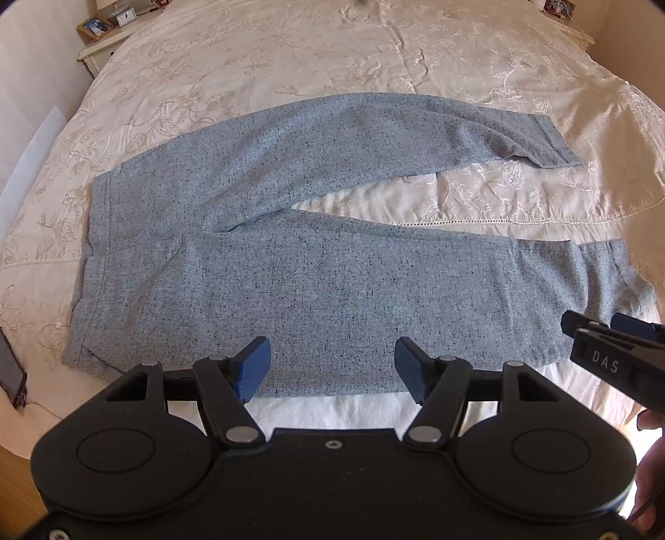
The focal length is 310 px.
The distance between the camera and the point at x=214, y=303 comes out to 335 mm.
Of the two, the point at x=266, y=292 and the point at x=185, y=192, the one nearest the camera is the point at x=266, y=292.
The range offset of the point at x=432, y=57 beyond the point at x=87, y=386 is 267 mm.
